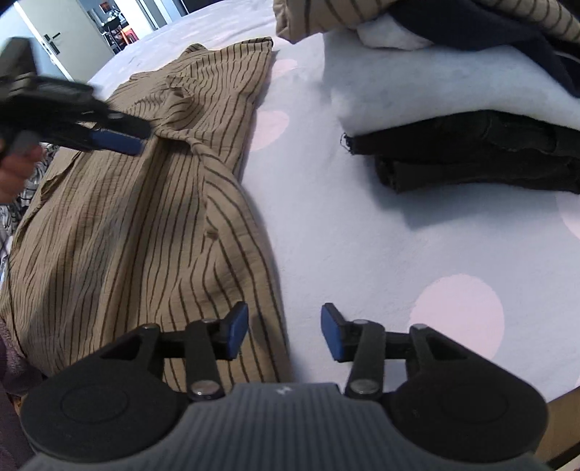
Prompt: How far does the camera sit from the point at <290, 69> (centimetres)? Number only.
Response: 33.6

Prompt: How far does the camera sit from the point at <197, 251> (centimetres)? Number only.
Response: 22.0

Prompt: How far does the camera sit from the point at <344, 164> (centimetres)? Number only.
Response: 22.8

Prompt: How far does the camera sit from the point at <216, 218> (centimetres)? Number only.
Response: 20.7

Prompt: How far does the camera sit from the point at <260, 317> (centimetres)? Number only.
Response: 17.7

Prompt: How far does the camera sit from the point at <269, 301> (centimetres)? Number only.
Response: 18.2

